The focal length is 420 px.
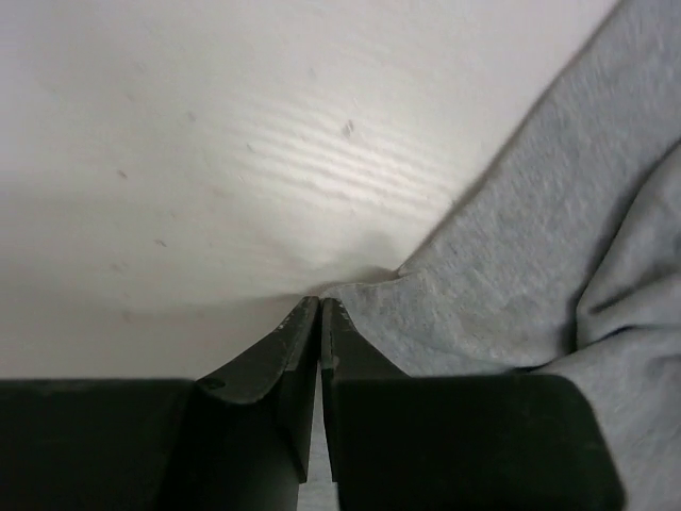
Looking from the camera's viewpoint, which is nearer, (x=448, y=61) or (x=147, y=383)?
(x=147, y=383)

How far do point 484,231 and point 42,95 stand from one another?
164 mm

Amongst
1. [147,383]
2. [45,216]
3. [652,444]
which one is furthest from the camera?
[652,444]

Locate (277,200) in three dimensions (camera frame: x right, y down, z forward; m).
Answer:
(-0.020, -0.022, 0.147)

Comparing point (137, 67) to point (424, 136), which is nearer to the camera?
point (137, 67)

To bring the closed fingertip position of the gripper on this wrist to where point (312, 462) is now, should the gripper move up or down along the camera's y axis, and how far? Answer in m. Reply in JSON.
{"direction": "down", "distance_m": 0.064}

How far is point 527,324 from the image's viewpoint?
196 mm

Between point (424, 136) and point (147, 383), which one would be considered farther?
point (424, 136)

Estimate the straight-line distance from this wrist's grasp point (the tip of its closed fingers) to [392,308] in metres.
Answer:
0.03

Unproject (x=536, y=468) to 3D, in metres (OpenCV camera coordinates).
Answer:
(0.015, 0.015, 0.030)

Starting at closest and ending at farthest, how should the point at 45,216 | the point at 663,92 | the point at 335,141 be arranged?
the point at 45,216 → the point at 335,141 → the point at 663,92

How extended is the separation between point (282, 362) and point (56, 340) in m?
0.09

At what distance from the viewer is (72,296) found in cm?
13.0

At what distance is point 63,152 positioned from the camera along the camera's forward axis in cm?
12.4

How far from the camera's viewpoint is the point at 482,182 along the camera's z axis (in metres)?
0.17

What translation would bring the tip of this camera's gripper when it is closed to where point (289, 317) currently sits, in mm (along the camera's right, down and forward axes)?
(-8, 0, -27)

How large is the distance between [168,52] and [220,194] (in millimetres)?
46

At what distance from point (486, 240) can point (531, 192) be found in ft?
0.10

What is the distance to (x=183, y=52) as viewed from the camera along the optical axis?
0.428 ft

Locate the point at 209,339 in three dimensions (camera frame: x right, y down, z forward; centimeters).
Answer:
(-4.4, 2.7, 14.6)

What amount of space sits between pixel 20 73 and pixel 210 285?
8.2cm

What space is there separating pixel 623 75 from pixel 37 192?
0.24 metres

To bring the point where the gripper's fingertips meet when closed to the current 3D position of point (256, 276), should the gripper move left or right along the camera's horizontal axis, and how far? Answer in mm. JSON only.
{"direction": "left", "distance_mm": 22}

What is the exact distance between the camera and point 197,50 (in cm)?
13.2

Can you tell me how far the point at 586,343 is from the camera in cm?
20.9

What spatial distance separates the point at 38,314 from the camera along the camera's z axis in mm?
127

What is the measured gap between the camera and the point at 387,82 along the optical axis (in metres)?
0.15
